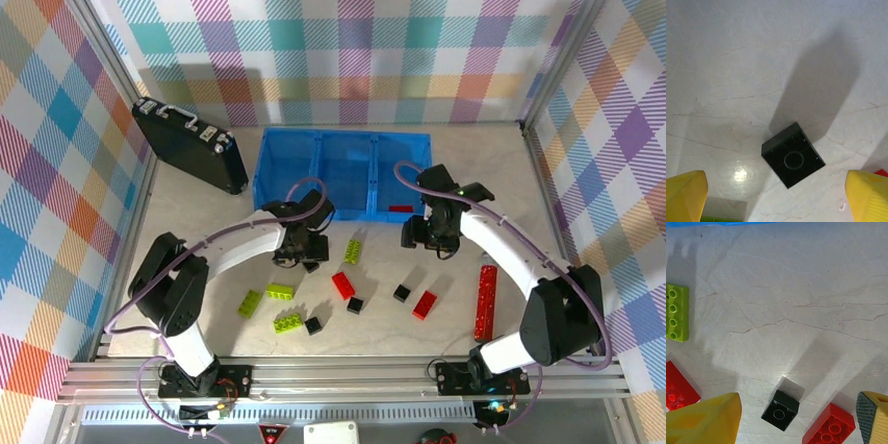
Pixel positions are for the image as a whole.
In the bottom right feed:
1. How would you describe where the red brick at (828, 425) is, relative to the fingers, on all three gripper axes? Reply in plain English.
3 centimetres right, 11 centimetres down and 7 centimetres forward, gripper frame.
